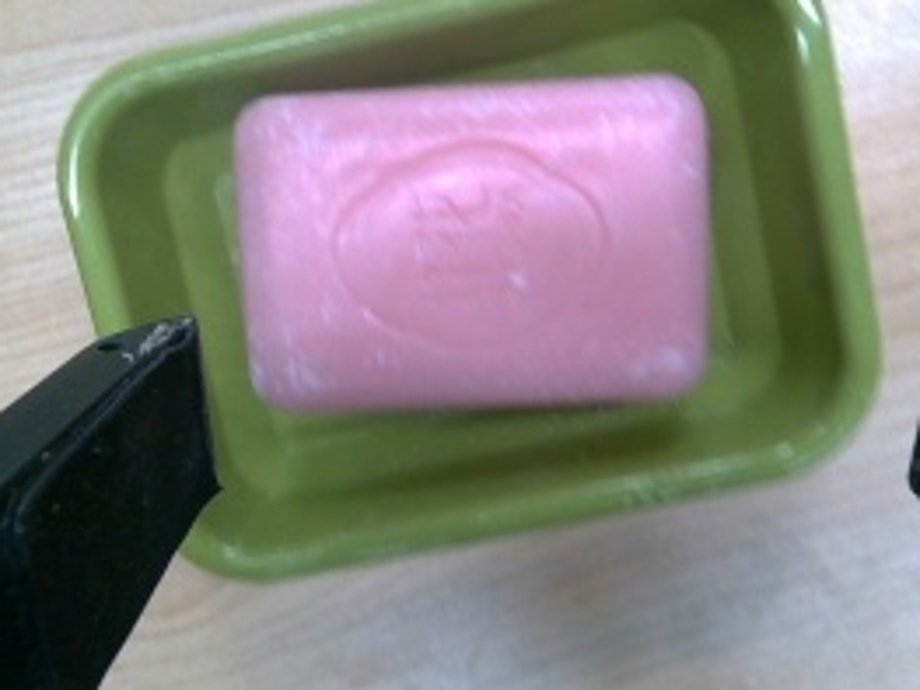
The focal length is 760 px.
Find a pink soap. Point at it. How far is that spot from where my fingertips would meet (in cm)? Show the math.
Where the fingertips would meet: at (550, 350), depth ≈ 11.2 cm
Pink soap: at (473, 239), depth ≈ 11.7 cm
Forward = object depth - fingertip depth = 11.7 - 11.2 = 0.5 cm
Right of the fingertips ≈ -1.1 cm
Down from the fingertips ≈ -1.7 cm
Straight-line distance = √(forward² + right² + down²) = √(0.5² + (-1.1)² + (-1.7)²) = 2.1 cm
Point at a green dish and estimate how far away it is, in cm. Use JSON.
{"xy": [792, 267], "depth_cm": 13.5}
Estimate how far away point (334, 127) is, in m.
0.117
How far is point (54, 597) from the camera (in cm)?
6.3
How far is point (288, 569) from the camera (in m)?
0.135
